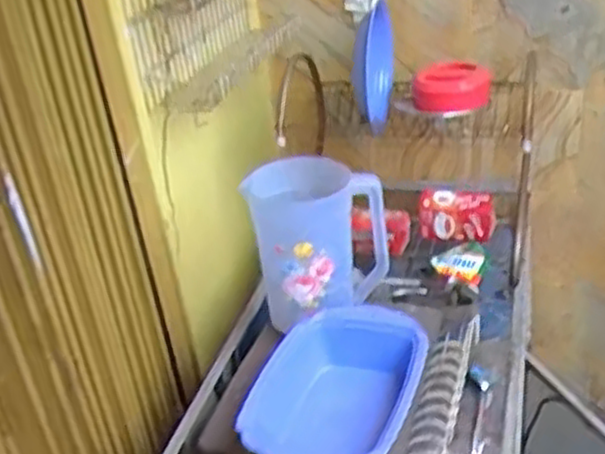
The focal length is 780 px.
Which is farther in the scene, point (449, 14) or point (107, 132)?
point (449, 14)

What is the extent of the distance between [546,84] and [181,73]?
62.4 centimetres

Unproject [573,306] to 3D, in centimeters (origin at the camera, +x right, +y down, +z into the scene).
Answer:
(54.6, 16.0, 154.7)

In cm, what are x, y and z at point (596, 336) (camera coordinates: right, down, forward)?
(60.2, 22.4, 157.0)

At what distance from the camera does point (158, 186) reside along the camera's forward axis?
1153mm

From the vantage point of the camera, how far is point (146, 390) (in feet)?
3.870

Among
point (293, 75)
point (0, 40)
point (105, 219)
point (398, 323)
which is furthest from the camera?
point (293, 75)

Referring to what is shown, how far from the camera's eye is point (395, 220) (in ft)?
4.275

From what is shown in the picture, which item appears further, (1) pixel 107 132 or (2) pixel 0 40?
(1) pixel 107 132

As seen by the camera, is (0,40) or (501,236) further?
(501,236)

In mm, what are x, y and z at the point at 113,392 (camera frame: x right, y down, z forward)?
(-262, 231, 1101)

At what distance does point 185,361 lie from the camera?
4.156 ft

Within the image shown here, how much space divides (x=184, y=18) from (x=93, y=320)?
0.467 metres

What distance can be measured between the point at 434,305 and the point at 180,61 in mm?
525

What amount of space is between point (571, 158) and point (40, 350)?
0.973 meters

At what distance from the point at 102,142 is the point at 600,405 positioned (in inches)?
46.31

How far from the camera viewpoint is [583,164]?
1.417 meters

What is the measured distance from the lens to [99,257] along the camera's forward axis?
3.476 ft

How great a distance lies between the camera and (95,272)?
1.056 metres

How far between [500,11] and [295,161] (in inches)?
21.52

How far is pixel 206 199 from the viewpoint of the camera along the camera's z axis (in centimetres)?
125.3

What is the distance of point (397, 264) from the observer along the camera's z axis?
4.538 feet

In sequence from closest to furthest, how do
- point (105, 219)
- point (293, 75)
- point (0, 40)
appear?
point (0, 40) < point (105, 219) < point (293, 75)
